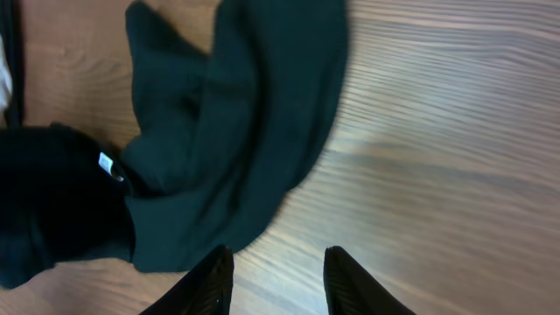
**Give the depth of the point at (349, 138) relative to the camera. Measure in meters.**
From where the picture was taken, the point at (349, 138) is about 0.259 m away.

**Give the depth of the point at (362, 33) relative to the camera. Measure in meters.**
From where the picture was taken, the point at (362, 33) is about 0.244 m away.

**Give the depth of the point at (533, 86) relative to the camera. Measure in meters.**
From where the picture was taken, the point at (533, 86) is about 0.207 m away.

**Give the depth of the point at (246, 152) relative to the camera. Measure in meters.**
From where the picture was taken, the point at (246, 152) is about 0.283 m away.

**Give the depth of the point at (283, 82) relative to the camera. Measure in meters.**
From where the picture was taken, the point at (283, 82) is about 0.270 m away.

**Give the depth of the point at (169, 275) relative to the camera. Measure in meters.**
From where the picture was taken, the point at (169, 275) is about 0.357 m away.

